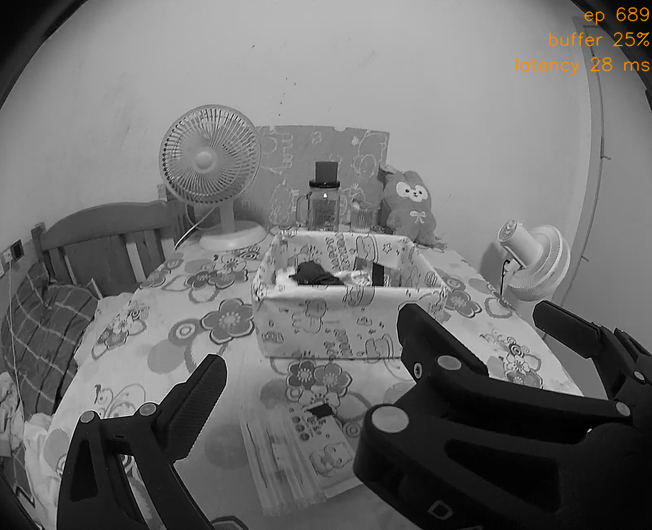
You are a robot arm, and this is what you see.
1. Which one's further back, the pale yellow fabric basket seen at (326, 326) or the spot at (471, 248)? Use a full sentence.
For the pale yellow fabric basket seen at (326, 326) versus the spot at (471, 248), the deeper object is the spot at (471, 248).
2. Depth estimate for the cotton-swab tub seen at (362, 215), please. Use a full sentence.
The scene depth at the cotton-swab tub seen at (362, 215) is 62.9 cm.
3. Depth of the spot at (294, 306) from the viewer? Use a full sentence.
The depth of the spot at (294, 306) is 23.0 cm.
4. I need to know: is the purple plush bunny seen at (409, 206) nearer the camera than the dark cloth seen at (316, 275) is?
nope
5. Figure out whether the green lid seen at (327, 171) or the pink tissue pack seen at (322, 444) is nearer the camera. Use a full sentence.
Of the pink tissue pack seen at (322, 444) and the green lid seen at (327, 171), the one in front from the camera's view is the pink tissue pack.
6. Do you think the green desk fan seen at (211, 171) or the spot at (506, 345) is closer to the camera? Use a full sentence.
Between the green desk fan seen at (211, 171) and the spot at (506, 345), the one more in the foreground is the spot at (506, 345).
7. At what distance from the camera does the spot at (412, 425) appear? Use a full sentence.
The spot at (412, 425) is at a depth of 4.5 cm.
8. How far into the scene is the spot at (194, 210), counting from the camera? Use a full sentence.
From the lens, the spot at (194, 210) is about 64.3 cm away.
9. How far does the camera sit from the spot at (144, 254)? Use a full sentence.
The scene depth at the spot at (144, 254) is 65.8 cm.
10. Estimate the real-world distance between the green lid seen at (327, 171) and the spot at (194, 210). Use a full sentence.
The straight-line distance between the green lid seen at (327, 171) and the spot at (194, 210) is 41.1 cm.
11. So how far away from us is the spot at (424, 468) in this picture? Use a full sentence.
Along the camera's viewing axis, the spot at (424, 468) is 3.5 cm out.
